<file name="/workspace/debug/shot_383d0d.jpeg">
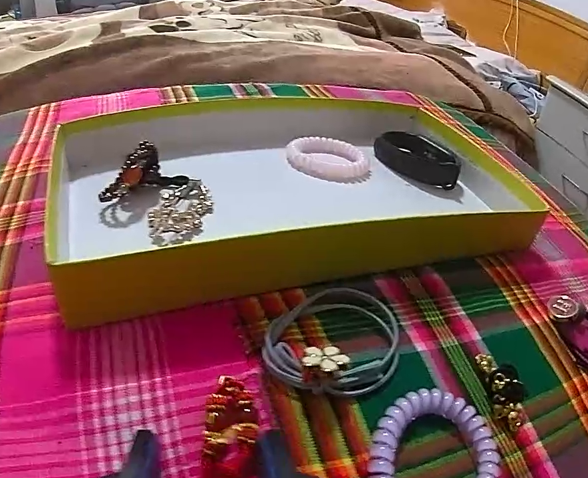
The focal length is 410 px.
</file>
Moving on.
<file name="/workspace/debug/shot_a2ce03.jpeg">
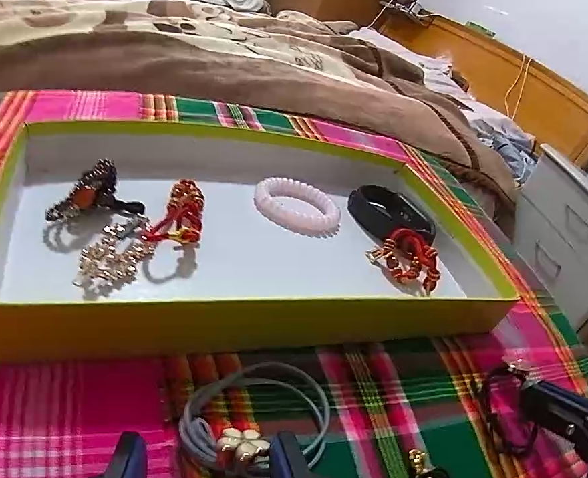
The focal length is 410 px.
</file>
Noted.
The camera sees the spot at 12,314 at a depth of 103 mm.
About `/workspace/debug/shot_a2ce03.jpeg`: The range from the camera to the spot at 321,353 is 176 mm.
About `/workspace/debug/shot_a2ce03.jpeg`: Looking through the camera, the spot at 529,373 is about 229 mm away.
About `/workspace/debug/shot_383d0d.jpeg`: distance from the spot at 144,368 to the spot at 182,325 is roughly 25 mm
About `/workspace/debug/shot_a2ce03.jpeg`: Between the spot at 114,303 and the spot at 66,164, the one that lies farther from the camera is the spot at 66,164.
